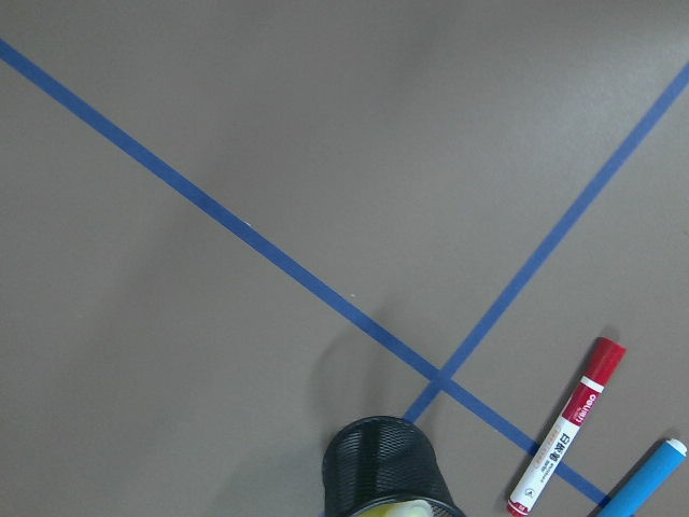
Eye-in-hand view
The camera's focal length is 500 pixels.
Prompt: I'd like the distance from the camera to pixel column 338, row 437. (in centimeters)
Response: Its depth is about 34.9 cm.

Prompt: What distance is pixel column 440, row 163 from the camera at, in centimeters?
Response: Around 33.0 cm.

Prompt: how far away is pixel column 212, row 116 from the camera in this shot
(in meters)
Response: 0.317 m, roughly.

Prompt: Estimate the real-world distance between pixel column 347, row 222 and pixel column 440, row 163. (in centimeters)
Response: 7.3 cm or so.

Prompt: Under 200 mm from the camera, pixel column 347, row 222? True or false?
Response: False

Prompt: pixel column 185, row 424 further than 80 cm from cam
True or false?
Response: False

